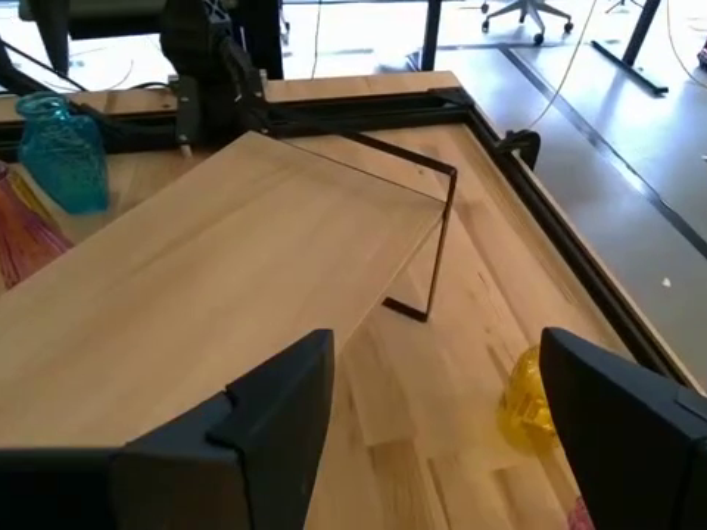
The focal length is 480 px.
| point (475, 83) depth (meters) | 2.733 |
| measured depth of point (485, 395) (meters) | 0.419 |
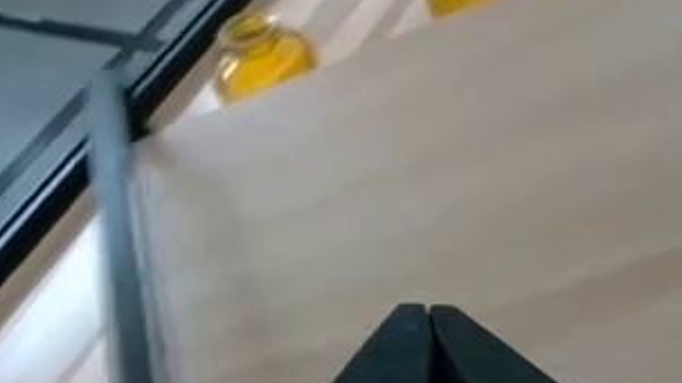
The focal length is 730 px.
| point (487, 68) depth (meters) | 0.263 |
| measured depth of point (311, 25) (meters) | 0.572 |
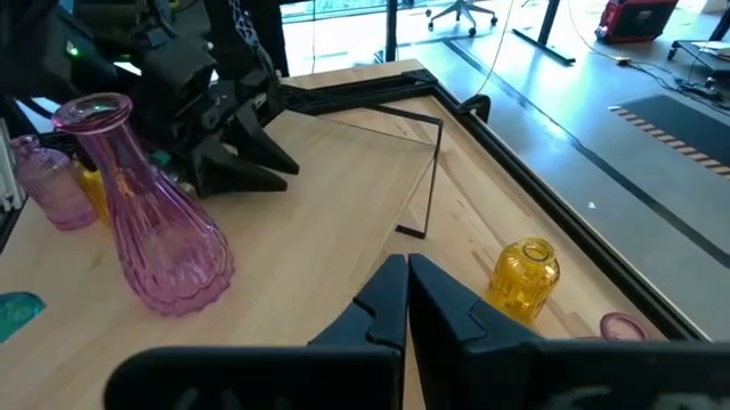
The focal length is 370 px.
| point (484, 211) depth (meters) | 0.539 |
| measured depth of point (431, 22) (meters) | 3.356 |
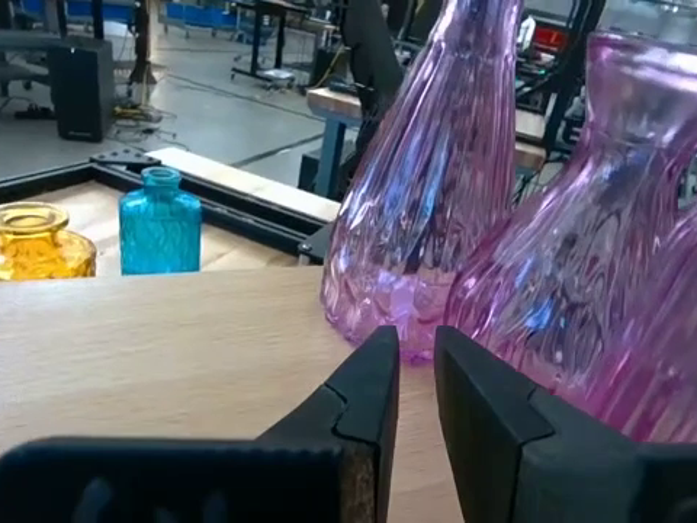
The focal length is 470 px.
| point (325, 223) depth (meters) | 0.582 |
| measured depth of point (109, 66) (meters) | 3.244 |
